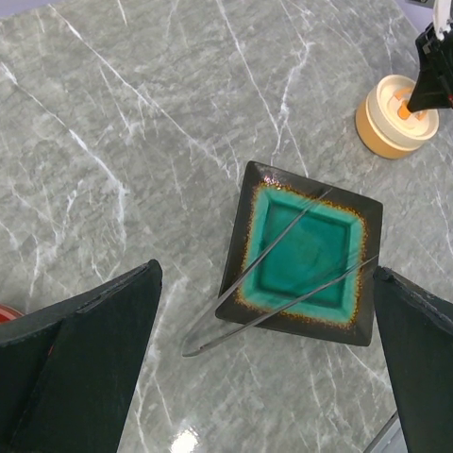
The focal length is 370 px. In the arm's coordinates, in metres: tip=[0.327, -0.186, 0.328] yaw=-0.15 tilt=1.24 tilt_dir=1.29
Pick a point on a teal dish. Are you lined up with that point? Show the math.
Teal dish: pixel (335, 236)
Where the gripper would land, going straight down: (185, 325)
Offset right in the image ≈ 0.192 m
Offset up in the image ≈ 0.127 m
Image right, in the arm's axes = (cos(yaw), sin(yaw)) = (cos(-0.15), sin(-0.15)) = (0.989, -0.149)
Image up, in the arm's axes = (-sin(yaw), cos(yaw)) = (0.149, 0.989)
Move = offset right × image right + offset up × image up = 0.192 × (0.989, -0.149) + 0.127 × (0.149, 0.989) = (0.209, 0.097) m
Target = tip + move = (0.327, -0.186) + (0.209, 0.097) = (0.536, -0.089) m
Distance to move = √(0.209² + 0.097²) = 0.230 m
Lined up (within 0.02 m)? 0.230 ≥ 0.02, so no
